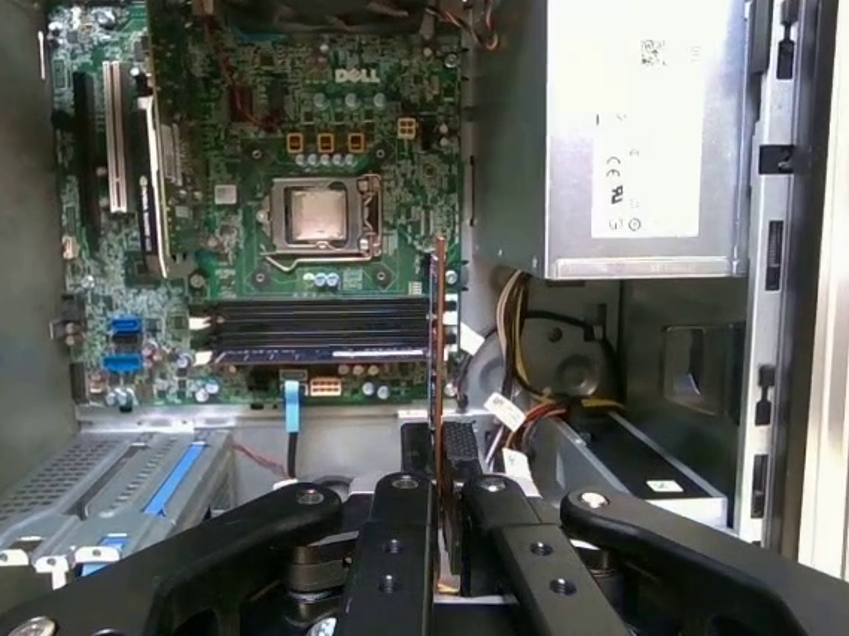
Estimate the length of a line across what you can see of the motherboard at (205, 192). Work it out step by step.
Real size ≈ 24.3 cm
Edges: (62, 194), (461, 189)
Apparent size = √((461 − 62)² + (194 − 189)²) = 399 px
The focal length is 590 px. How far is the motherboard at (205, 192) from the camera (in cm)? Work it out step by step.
Depth = focal length × real size / apparent size = 590 × 24.3 / 399 = 35.9 cm
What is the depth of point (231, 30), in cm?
34.9
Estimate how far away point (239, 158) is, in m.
0.36
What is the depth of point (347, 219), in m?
0.36
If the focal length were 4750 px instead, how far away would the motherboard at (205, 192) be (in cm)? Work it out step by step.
Depth = focal length × real size / apparent size = 4750 × 24.3 / 399 = 289.3 cm
